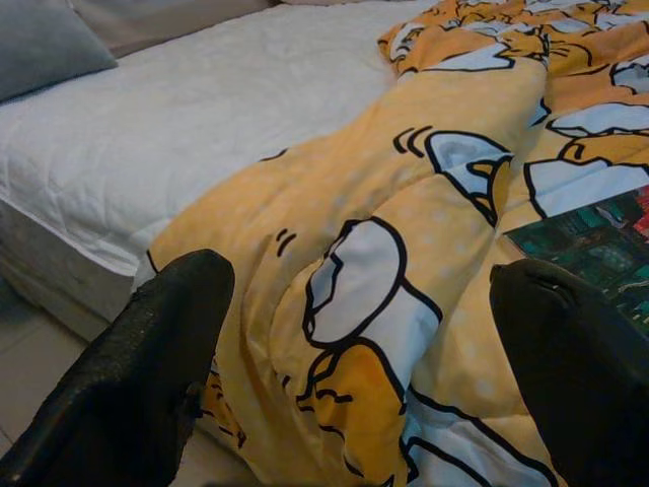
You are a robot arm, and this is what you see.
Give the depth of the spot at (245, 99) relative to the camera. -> The depth is 72.7 cm.
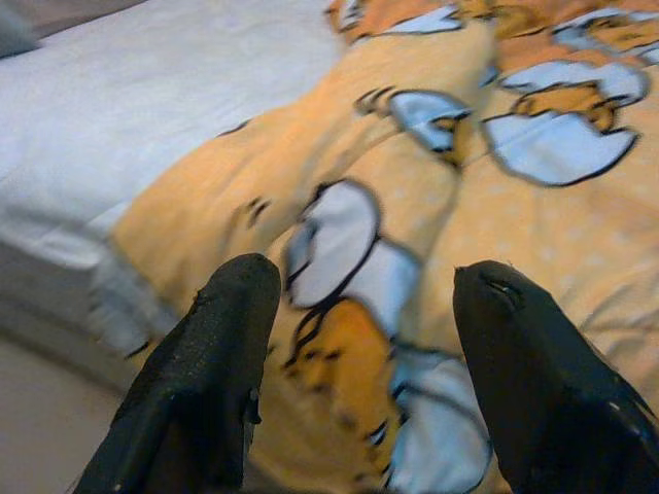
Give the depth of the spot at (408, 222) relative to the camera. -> The depth is 32.6 cm.
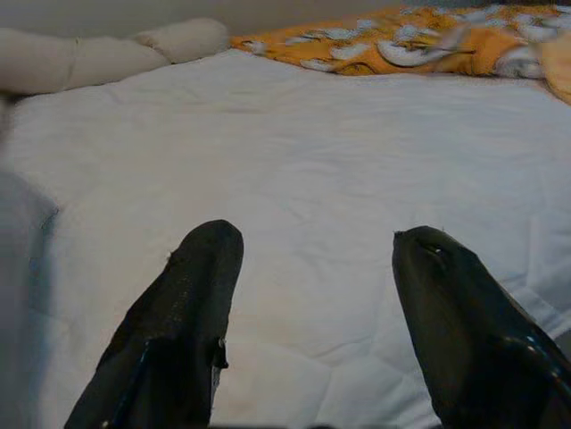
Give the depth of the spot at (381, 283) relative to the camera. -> The depth is 36.2 cm.
